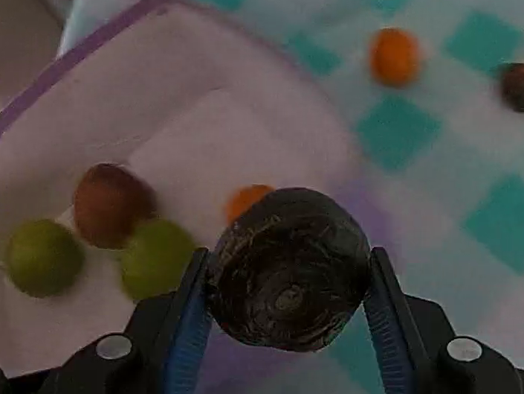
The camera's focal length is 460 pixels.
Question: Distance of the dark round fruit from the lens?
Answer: approx. 4.2 inches

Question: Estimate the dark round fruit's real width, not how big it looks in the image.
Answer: approx. 1.5 inches

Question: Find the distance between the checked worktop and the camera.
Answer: approx. 10.7 inches

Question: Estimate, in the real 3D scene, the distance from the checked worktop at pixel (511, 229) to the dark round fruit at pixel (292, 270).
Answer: approx. 8.7 inches

